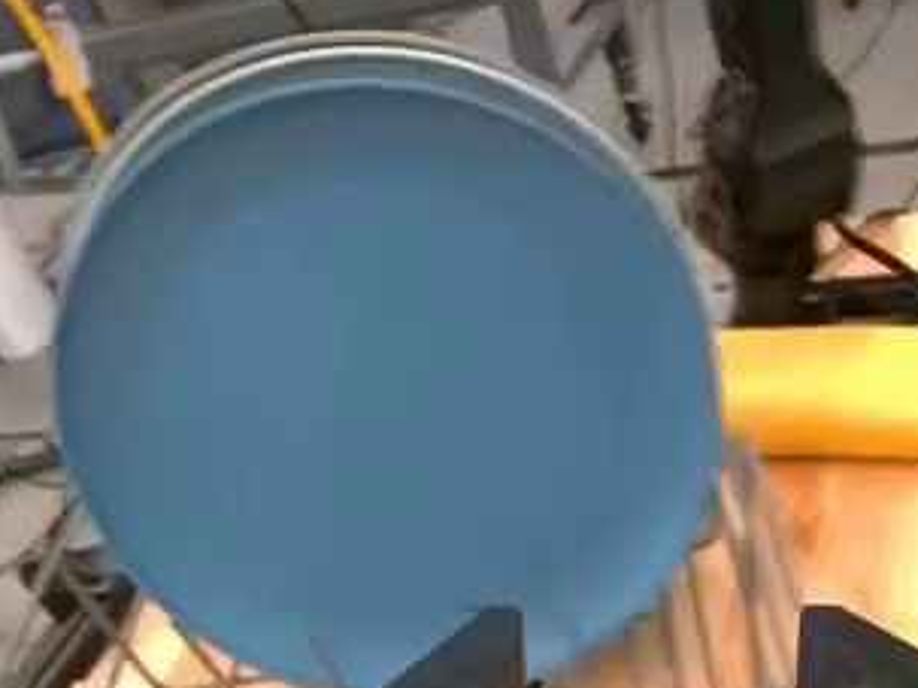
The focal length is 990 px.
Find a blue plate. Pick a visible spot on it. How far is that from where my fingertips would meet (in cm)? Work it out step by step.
Where the fingertips would meet: at (675, 660), depth ~ 11.0 cm
Blue plate: at (389, 431), depth ~ 41.2 cm
Forward = object depth - fingertip depth = 41.2 - 11.0 = 30.2 cm
Right of the fingertips ~ -9.2 cm
Down from the fingertips ~ -4.3 cm
Total distance = sqrt(forward**2 + right**2 + down**2) = sqrt(30.2**2 + (-9.2)**2 + (-4.3)**2) = 31.9 cm
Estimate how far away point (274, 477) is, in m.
0.418
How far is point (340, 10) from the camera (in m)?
2.159
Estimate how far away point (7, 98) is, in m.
2.711
